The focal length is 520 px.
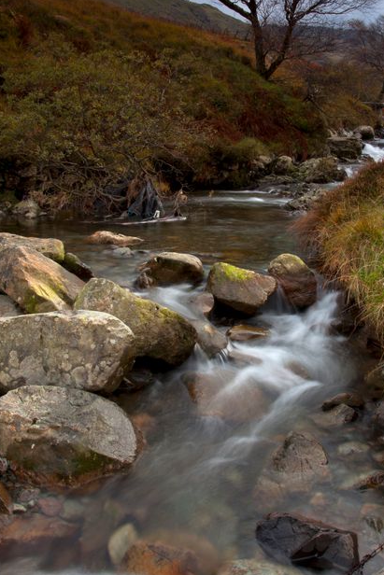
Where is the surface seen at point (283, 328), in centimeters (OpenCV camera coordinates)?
(112, 48, 628)

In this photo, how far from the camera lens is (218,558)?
3.35 meters

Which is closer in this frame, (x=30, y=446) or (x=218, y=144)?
(x=30, y=446)

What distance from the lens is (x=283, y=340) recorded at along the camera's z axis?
6020 mm

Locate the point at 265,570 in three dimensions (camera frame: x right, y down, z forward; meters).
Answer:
(0.44, 1.64, 3.13)

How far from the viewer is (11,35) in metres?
21.3

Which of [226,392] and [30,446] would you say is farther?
[226,392]

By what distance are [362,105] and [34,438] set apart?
34.2 m

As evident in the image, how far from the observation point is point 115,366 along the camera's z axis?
4.37 m

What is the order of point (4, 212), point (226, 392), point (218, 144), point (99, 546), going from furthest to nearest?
point (218, 144), point (4, 212), point (226, 392), point (99, 546)

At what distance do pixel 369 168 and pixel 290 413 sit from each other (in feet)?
23.1

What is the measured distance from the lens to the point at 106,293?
504 cm

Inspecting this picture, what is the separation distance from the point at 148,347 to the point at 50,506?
68.3 inches

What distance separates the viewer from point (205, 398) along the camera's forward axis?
5041 mm

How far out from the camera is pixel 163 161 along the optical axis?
15.7 meters

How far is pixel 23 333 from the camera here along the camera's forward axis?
4.47m

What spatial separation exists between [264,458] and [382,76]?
174 ft

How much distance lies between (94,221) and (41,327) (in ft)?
28.0

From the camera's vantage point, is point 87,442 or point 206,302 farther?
point 206,302

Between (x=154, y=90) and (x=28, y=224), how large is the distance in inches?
245

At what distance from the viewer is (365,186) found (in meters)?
9.62

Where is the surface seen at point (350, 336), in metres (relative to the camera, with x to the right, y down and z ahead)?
(1.84, 0.56, 5.91)

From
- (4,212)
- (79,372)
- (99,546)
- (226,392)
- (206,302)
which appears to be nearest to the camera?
(99,546)
